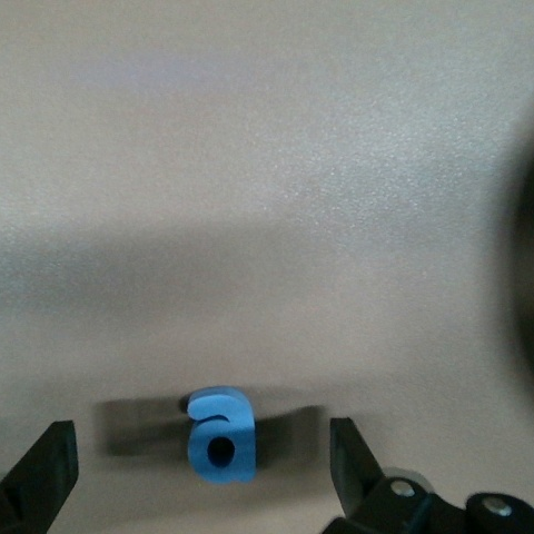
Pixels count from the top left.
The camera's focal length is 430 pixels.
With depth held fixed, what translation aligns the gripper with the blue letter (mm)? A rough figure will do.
7 mm right and 3 mm down
